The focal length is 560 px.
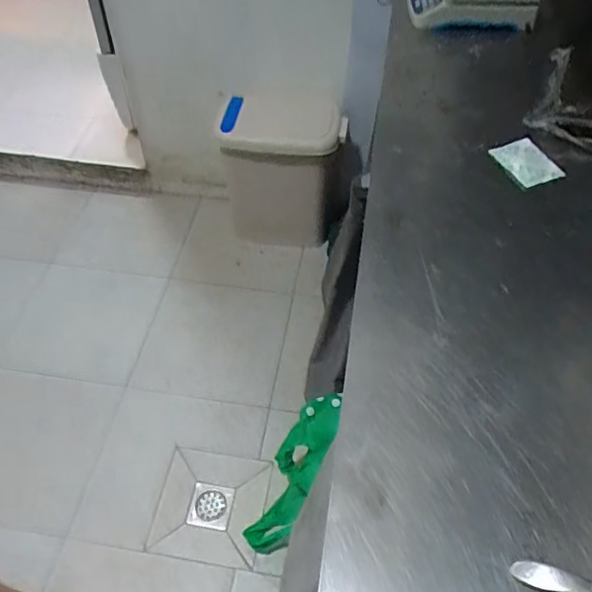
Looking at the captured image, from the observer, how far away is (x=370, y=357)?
0.570 meters

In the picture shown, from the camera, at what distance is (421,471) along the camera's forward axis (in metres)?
0.519

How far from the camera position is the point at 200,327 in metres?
1.765

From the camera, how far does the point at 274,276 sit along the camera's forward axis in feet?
5.596

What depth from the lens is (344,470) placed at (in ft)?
1.681

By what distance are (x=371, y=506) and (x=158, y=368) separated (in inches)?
57.60

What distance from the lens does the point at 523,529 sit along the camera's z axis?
0.486m

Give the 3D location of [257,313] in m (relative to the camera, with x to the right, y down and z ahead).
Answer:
(-0.114, 0.052, 1.661)

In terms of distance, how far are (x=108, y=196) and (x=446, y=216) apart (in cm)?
149.9

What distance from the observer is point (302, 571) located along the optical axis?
935 millimetres

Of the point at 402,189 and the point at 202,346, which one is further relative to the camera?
the point at 202,346

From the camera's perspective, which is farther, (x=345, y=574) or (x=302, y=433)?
(x=302, y=433)

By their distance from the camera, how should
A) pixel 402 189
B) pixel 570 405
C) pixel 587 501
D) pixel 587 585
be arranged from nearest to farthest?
1. pixel 587 585
2. pixel 587 501
3. pixel 570 405
4. pixel 402 189

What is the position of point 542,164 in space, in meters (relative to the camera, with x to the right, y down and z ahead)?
(0.343, -0.183, 0.774)

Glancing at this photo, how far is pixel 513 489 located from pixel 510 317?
202 mm

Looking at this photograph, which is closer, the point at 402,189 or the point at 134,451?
the point at 402,189

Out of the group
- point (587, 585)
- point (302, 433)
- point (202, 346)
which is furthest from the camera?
point (202, 346)

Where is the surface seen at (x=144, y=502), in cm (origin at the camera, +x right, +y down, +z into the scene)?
(-35.9, 48.7, 131.1)

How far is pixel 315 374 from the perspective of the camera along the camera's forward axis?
1.263 meters

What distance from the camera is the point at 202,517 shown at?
4.218ft

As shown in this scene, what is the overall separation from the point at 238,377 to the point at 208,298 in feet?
0.861

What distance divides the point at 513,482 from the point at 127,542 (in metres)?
1.011

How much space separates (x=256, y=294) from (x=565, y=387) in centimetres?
116.5
